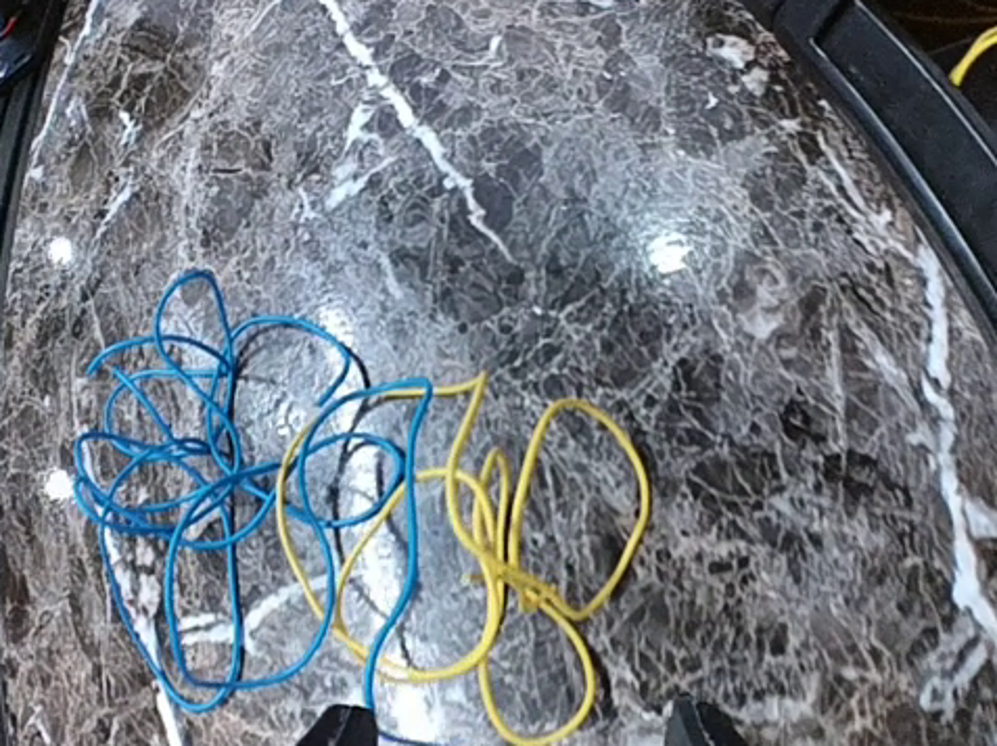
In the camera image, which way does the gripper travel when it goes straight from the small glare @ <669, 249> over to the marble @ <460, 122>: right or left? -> Left
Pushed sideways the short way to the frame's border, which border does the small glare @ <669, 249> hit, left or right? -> Right
